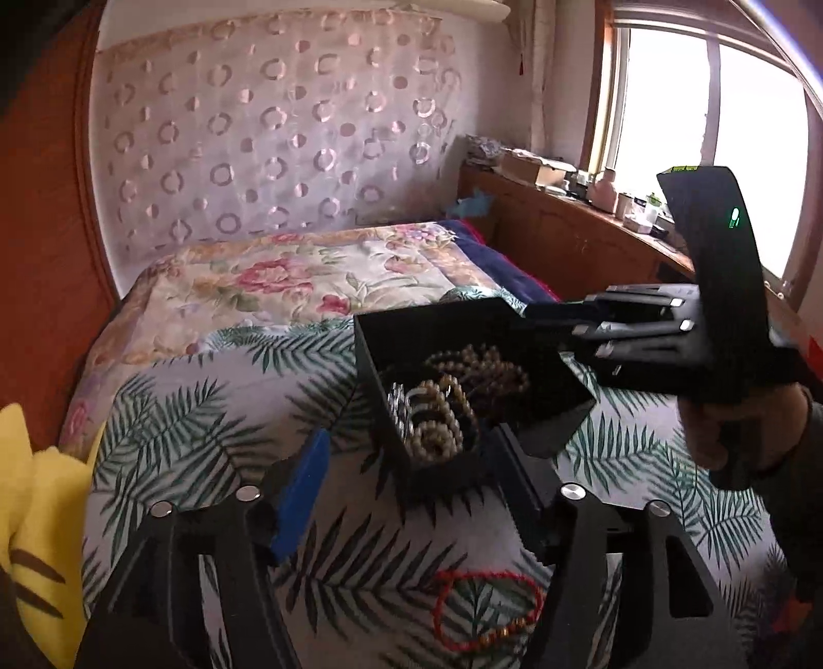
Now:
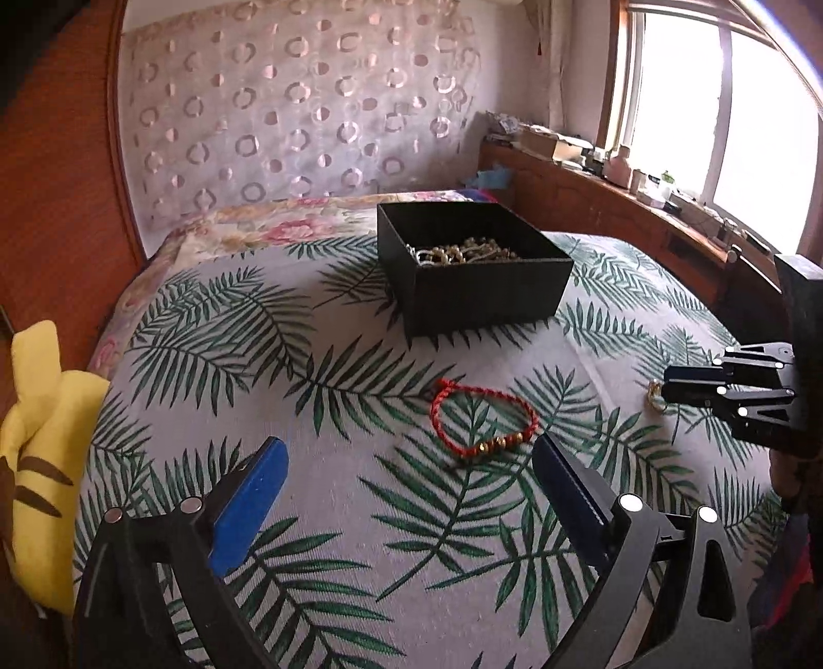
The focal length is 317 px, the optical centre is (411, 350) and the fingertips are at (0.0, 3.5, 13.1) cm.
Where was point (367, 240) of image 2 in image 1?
[343, 341]
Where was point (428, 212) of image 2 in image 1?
[414, 320]
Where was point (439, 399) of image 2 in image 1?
[442, 597]
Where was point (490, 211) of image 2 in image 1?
[490, 308]
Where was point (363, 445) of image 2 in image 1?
[363, 645]
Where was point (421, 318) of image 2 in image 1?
[415, 496]
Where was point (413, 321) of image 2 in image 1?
[406, 495]
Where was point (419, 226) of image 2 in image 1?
[405, 339]
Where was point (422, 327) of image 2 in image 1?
[416, 498]
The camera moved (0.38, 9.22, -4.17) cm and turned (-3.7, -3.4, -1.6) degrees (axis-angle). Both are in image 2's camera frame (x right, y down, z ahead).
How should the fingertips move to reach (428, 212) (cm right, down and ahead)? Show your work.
Same point in image 1: (414, 320)
Lens distortion: too large to triangulate
Depth by eye ≈ 28.0 cm
Right of the camera ≈ 1.6 cm
Down from the camera ≈ -13.1 cm
From the fingertips = (right, down, depth) - fingertips = (1.6, -13.1, 28.0) - (0.0, 3.5, 13.1) = (1.6, -16.6, 14.9) cm
Between the fingers? no
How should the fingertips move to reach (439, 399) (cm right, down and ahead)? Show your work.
Same point in image 1: (442, 597)
Lens distortion: too large to triangulate
Depth by eye ≈ 17.0 cm
Right of the camera = (x - centre x) · depth / focal length = (439 - 411) · 17.0 / 317 = 1.5 cm
Down from the camera = (y - centre y) · depth / focal length = (399 - 350) · 17.0 / 317 = 2.6 cm
From the fingertips = (right, down, depth) - fingertips = (1.5, 2.6, 17.0) - (0.0, 3.5, 13.1) = (1.5, -0.9, 3.9) cm
Between the fingers? no
